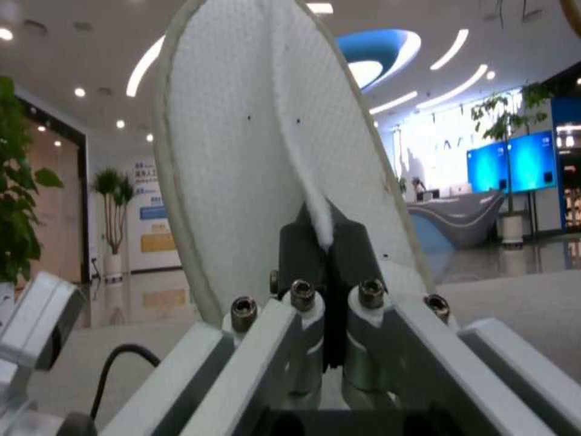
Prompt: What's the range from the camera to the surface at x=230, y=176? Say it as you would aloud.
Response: One hundred forty-two millimetres.

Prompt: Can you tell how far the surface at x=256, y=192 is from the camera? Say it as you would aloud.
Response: One hundred forty-one millimetres.

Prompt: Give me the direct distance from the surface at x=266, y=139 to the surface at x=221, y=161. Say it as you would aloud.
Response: Twenty-three millimetres.

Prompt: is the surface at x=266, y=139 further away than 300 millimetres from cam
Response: No.

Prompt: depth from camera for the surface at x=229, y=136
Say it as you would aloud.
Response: One hundred forty-six millimetres.

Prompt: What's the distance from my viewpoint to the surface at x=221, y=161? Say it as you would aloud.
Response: One hundred forty-four millimetres.

